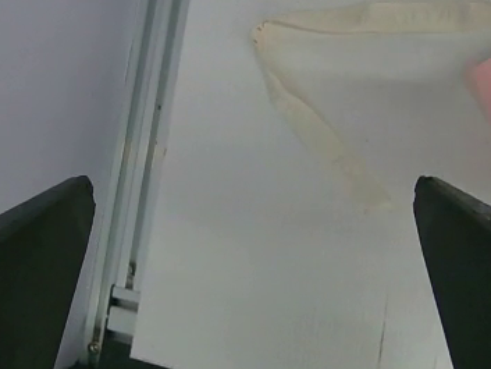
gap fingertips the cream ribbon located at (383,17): 330 millimeters
